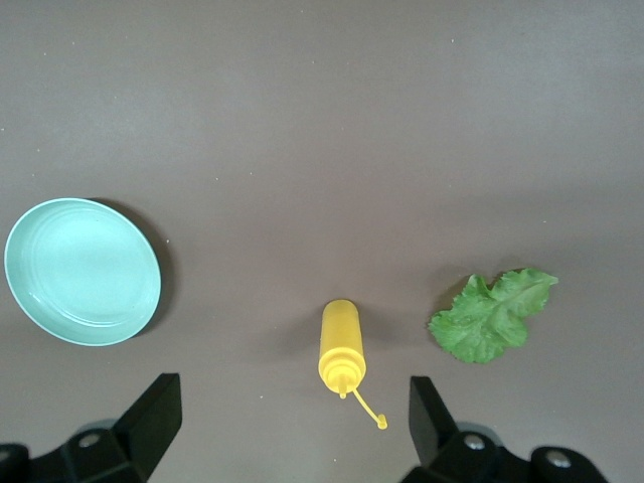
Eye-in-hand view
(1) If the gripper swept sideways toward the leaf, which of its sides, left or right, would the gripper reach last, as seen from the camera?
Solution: right
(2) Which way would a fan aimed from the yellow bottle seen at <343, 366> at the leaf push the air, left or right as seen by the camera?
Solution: right
